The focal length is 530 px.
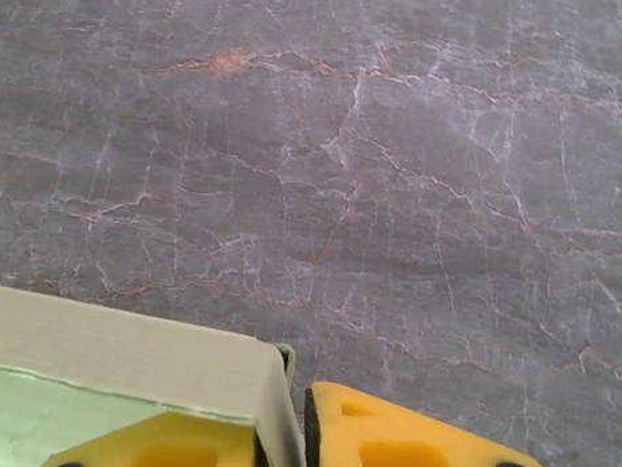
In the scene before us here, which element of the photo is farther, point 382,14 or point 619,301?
point 382,14

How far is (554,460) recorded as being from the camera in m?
0.197

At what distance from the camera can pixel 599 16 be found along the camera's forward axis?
0.829 feet

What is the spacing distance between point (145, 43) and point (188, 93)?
1.35 inches

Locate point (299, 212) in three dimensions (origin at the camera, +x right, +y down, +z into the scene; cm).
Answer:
(-0.5, -0.9, 21.8)

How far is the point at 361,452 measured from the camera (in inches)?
2.68

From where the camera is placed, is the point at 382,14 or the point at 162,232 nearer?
the point at 162,232

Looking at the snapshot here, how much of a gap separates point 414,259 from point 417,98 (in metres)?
0.074

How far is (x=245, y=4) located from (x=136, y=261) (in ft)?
0.434

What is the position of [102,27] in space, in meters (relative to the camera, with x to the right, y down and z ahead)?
(-0.099, -0.097, 0.238)

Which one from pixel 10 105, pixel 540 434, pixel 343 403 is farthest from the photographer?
pixel 10 105

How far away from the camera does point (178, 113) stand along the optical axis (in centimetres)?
22.8

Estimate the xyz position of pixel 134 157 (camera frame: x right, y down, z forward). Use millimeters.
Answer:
(-76, -33, 221)

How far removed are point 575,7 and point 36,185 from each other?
0.264m

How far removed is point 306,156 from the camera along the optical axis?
0.739 ft

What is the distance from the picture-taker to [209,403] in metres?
0.074

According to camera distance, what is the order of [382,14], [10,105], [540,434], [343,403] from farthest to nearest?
1. [382,14]
2. [10,105]
3. [540,434]
4. [343,403]

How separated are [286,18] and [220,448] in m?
0.219

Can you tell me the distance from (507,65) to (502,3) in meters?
0.035

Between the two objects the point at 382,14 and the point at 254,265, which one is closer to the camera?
the point at 254,265

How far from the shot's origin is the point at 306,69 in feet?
0.779

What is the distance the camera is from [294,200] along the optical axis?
220mm

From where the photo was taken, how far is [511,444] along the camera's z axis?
0.198 metres
